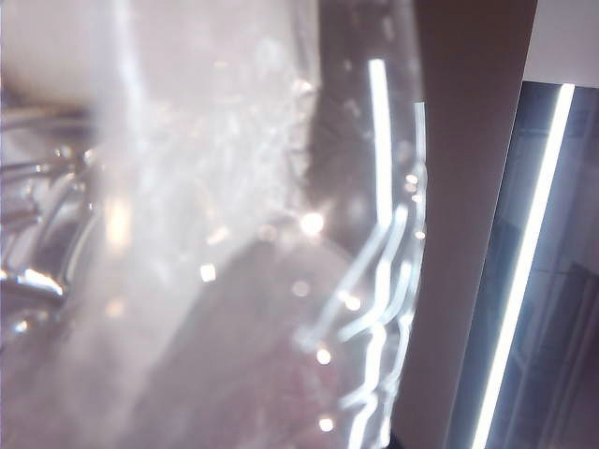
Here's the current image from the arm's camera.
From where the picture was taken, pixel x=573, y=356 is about 2137 millimeters away.
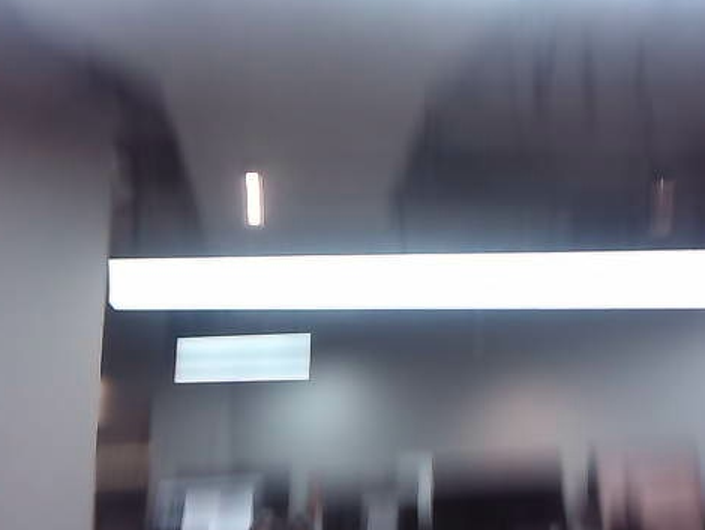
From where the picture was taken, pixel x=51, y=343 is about 1926 millimeters away.
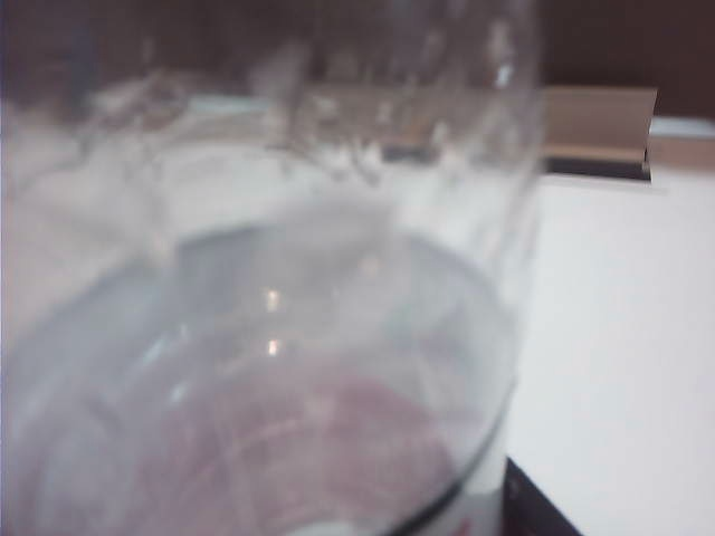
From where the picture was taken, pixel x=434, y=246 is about 485 millimeters away.
